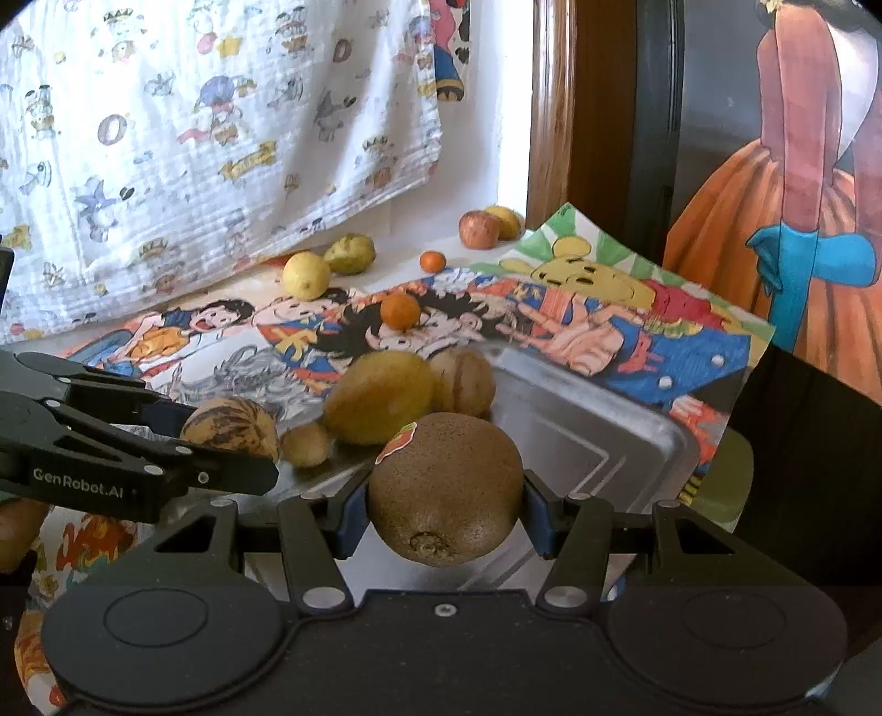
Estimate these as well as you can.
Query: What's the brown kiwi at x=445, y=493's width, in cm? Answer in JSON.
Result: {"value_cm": 4.6}
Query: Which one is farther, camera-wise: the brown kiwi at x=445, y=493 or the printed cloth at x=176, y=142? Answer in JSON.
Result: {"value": "printed cloth"}
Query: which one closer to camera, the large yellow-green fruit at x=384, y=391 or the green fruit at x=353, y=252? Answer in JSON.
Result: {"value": "large yellow-green fruit"}
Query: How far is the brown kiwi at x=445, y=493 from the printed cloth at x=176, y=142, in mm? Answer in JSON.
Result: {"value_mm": 447}
